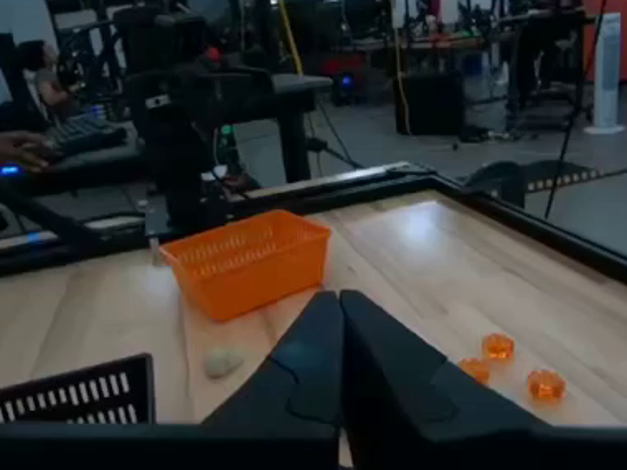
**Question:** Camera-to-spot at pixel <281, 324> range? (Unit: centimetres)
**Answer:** 49.7 centimeters.

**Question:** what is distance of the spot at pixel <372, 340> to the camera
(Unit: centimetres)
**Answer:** 8.3 centimeters.

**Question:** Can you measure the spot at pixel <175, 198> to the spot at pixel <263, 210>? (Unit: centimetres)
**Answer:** 13.5 centimeters.

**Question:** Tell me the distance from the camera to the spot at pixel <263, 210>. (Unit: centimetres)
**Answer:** 80.1 centimeters.

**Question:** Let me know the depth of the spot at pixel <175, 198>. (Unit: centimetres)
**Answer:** 72.8 centimeters.

